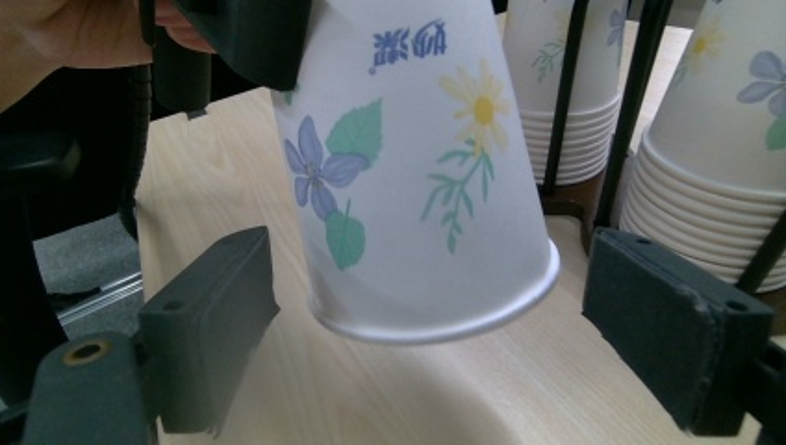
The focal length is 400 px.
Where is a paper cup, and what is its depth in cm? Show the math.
Pixel: (432, 256)
Edges: (294, 186), (524, 144)
Size in the image = sqrt((524 - 294)^2 + (186 - 144)^2) = 234 px
Actual size ≈ 4.4 cm
Distance = focal length * actual size / size in the image = 400 * 4.4 / 234 = 7.5 cm
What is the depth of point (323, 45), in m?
0.064
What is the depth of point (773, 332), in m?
0.163
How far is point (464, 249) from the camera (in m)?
0.072
